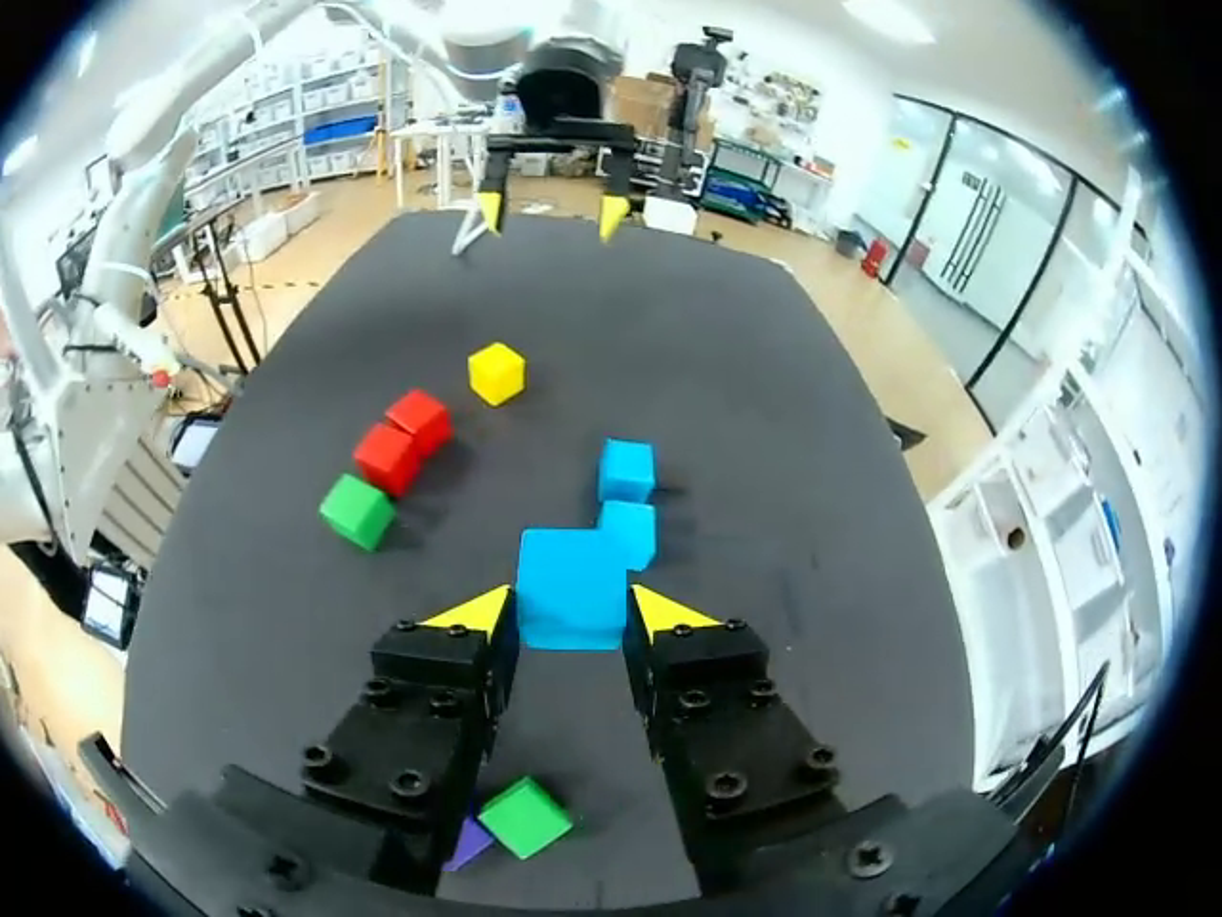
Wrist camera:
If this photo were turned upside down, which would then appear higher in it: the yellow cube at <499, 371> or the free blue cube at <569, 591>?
the free blue cube
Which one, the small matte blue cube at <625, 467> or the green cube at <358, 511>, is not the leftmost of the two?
the small matte blue cube
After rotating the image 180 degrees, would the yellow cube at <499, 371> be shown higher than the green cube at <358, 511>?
no
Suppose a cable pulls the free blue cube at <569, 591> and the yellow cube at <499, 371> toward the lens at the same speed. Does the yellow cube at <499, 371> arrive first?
no
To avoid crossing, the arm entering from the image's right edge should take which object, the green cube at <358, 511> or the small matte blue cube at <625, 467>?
the small matte blue cube
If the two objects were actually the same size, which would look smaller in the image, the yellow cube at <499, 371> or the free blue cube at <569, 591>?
the yellow cube
